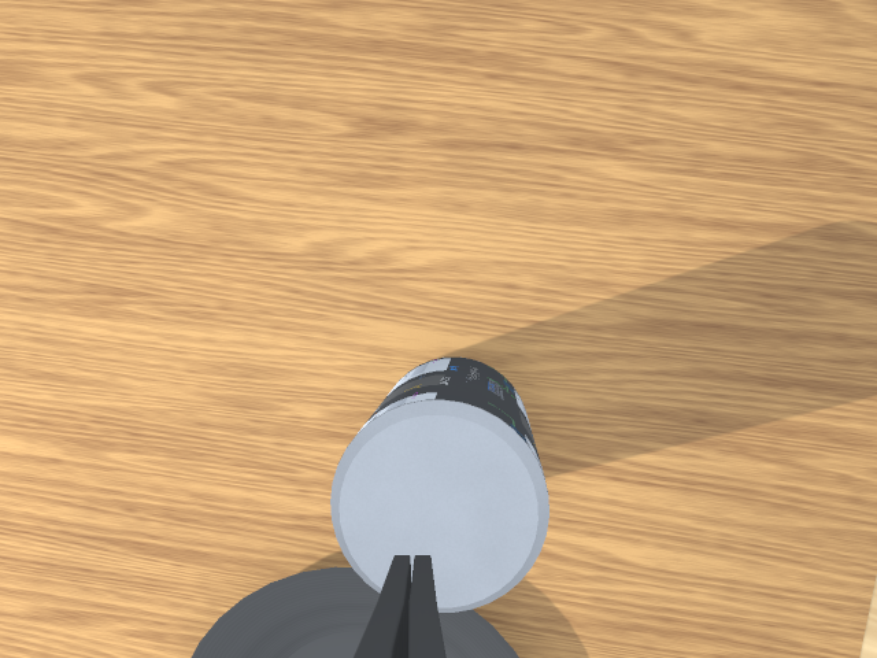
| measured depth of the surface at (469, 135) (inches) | 11.6 |
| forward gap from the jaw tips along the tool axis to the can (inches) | 1.7 |
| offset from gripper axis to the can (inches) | right: 0.3, then up: 0.6 |
